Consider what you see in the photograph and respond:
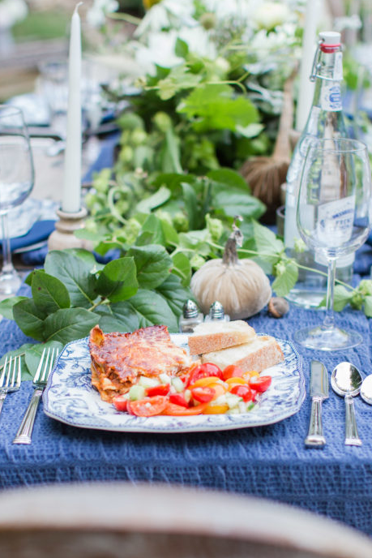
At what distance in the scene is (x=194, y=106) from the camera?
1392 millimetres

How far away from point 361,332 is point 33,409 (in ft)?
1.36

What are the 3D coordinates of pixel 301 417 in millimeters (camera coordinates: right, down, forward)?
(115, 137, 776)

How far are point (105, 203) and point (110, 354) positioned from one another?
0.57m

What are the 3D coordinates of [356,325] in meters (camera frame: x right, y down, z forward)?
(0.21, 0.06, 0.99)

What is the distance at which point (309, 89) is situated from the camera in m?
1.27

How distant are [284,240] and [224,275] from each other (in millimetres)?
240

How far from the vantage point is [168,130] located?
4.87 feet

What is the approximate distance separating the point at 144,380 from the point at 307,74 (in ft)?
2.25

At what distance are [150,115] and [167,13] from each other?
0.21 meters

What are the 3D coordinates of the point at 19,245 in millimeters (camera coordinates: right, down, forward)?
(-264, -53, 1266)

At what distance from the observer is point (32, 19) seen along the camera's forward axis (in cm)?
789

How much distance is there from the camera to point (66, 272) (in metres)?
0.92

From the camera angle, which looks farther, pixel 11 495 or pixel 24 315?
pixel 24 315

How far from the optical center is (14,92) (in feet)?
13.4

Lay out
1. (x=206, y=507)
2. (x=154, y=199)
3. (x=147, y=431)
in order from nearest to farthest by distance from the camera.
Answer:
(x=206, y=507) → (x=147, y=431) → (x=154, y=199)

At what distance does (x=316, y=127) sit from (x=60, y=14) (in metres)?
7.49

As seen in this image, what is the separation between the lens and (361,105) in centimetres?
173

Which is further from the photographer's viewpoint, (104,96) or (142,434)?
(104,96)

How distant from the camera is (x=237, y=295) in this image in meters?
0.99

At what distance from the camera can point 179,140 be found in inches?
59.3

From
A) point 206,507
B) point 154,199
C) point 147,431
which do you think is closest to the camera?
point 206,507

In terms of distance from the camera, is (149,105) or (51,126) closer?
(149,105)
